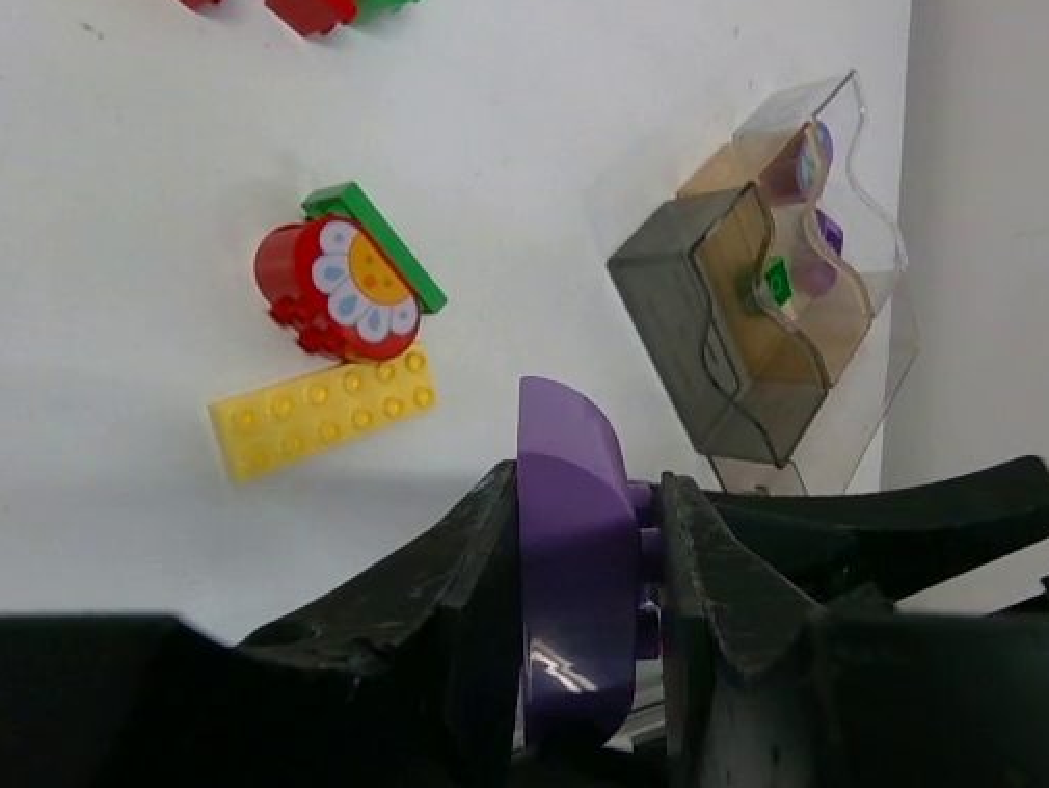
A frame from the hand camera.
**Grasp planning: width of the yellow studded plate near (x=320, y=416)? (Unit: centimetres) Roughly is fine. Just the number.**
3

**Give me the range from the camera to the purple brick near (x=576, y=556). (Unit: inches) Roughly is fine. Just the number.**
5

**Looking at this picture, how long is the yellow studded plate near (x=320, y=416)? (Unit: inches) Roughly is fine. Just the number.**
4

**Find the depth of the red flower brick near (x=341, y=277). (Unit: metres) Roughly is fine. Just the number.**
0.31

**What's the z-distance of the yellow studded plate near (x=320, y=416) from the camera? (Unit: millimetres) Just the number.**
333

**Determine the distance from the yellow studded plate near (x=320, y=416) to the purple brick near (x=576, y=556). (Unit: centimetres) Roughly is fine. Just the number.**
23

